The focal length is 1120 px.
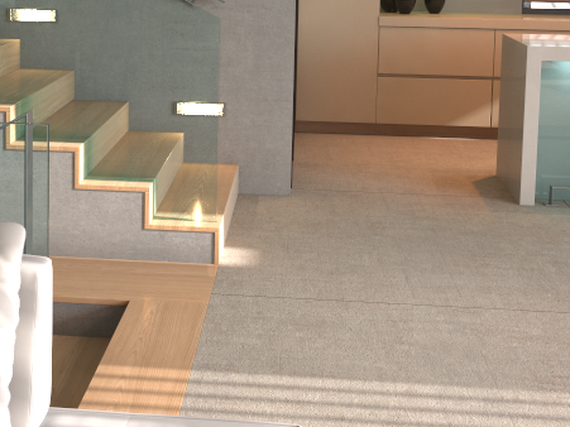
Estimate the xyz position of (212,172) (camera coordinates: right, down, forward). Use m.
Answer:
(-0.33, -0.19, 5.13)

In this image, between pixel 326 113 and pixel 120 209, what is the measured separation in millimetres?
3596

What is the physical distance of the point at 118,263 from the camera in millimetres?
5099

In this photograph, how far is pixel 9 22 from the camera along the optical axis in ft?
16.4

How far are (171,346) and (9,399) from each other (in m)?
1.77

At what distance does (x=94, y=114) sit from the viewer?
508 cm

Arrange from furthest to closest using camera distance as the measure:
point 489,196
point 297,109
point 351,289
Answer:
point 297,109
point 489,196
point 351,289

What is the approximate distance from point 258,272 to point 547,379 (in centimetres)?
147

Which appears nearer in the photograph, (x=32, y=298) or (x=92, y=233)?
(x=32, y=298)

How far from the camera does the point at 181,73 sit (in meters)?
5.03

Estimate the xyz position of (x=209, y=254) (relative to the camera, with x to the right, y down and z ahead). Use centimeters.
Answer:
(-35, 18, 514)

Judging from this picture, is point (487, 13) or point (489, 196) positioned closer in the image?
point (489, 196)

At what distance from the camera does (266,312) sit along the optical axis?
14.9ft

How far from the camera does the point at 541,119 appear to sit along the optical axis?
21.5 ft

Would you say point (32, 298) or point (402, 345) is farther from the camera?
point (402, 345)

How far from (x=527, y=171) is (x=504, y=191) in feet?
1.30

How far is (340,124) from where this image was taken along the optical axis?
8.53 meters

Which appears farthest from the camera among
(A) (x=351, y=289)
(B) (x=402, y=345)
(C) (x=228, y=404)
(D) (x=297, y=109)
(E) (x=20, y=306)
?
(D) (x=297, y=109)

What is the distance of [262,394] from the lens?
12.4ft

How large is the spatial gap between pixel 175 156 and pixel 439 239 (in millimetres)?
1449

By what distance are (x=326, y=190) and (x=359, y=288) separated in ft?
6.03

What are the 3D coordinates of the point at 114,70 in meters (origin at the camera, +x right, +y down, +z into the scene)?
(-0.78, -0.65, 5.03)

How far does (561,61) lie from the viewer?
20.7 ft
